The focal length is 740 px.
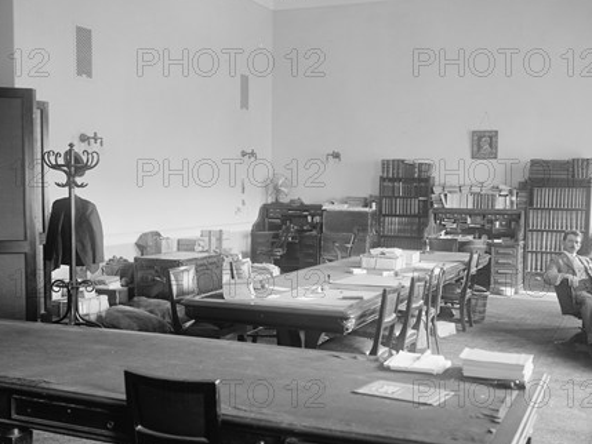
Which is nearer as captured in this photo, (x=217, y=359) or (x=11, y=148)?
(x=217, y=359)

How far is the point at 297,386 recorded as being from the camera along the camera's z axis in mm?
2818

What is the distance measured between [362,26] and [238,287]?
8.38 meters

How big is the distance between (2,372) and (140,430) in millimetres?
818

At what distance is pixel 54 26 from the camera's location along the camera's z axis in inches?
321

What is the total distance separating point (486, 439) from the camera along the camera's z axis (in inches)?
89.4

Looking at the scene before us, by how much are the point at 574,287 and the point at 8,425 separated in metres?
5.91

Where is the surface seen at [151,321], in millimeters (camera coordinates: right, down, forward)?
(-1260, 870, 6392)

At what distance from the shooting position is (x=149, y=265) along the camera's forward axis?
815cm

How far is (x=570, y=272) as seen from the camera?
7768 millimetres

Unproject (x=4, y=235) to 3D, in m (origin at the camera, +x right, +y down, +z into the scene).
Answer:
(-2.63, 0.12, 6.62)

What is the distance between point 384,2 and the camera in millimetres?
12307

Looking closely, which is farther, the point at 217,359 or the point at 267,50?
the point at 267,50

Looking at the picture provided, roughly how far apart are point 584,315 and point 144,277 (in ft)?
15.0

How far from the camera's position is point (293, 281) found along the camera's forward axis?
19.5 feet

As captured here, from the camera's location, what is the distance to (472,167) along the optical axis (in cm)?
1177

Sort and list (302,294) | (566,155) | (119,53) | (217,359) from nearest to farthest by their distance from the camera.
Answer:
1. (217,359)
2. (302,294)
3. (119,53)
4. (566,155)

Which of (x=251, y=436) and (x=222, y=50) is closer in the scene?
(x=251, y=436)

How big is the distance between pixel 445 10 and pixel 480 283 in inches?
174

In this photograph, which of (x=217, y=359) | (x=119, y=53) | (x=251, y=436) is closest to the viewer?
(x=251, y=436)

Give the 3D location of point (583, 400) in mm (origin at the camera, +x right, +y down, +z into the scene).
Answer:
(2128, 1327, 5548)

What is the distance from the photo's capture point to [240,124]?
1222 cm

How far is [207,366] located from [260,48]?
33.9 feet
